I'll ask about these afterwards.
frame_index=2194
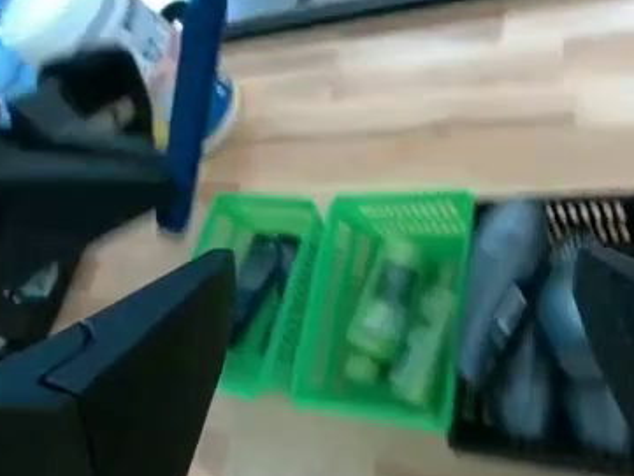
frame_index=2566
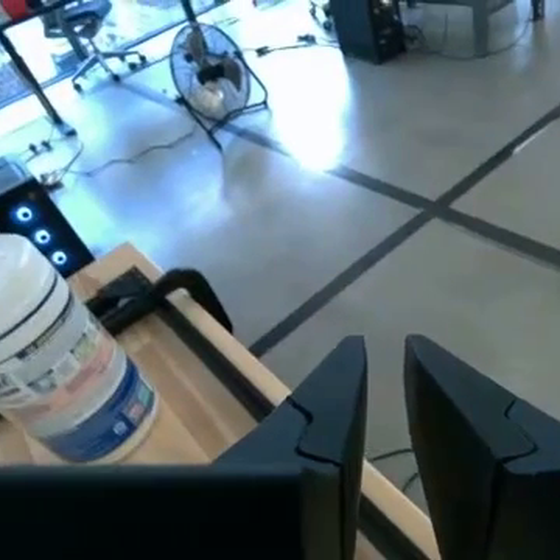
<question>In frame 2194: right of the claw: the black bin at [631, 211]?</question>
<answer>Yes.</answer>
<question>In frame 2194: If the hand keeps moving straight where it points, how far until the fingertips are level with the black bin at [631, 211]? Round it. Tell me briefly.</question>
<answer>21 centimeters in the pointing direction.</answer>
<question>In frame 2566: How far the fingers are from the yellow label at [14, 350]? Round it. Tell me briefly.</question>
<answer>Something like 37 centimeters.</answer>
